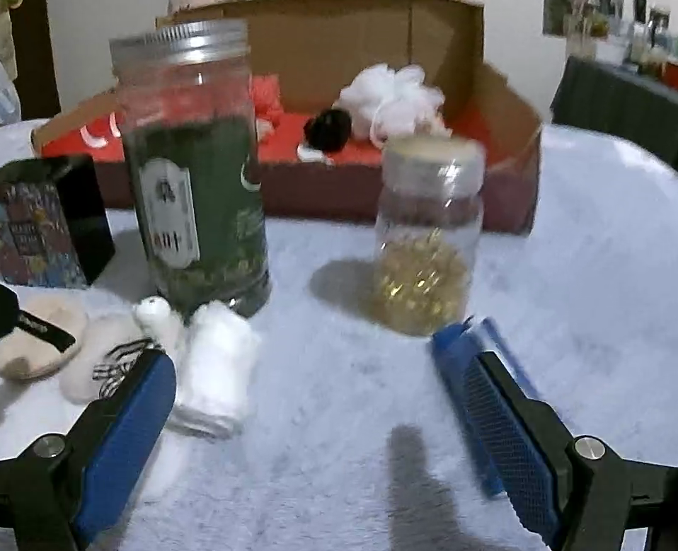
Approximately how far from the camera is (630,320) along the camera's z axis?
0.18 meters

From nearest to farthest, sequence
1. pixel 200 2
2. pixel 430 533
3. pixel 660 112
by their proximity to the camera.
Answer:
pixel 430 533, pixel 660 112, pixel 200 2

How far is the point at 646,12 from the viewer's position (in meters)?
0.96

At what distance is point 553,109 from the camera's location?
48.15 inches

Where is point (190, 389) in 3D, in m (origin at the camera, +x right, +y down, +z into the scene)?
(-0.049, 0.038, 0.136)

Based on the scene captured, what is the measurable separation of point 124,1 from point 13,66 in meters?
0.46

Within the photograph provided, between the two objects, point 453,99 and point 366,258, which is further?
point 453,99

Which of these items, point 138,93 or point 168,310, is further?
point 168,310

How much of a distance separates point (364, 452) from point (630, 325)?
0.14 meters

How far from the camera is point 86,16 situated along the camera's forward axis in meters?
1.18

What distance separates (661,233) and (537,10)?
116.4cm

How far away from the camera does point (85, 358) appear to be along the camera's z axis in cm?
15.1

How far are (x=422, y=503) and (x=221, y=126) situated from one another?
14.5 cm

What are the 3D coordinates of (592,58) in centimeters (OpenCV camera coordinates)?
(77.7, -63.1, 103.2)

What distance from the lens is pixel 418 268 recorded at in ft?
0.56

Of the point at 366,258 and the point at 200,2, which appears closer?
the point at 366,258

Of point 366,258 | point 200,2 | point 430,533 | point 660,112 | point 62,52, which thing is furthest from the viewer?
point 62,52

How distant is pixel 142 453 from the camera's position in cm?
8.7

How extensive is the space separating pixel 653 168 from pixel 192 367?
0.47m

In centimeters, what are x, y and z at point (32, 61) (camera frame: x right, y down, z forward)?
(-111.5, -75.9, 115.6)

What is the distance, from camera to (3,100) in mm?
924

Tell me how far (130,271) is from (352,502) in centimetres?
17.2

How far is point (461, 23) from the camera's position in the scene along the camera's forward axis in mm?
393
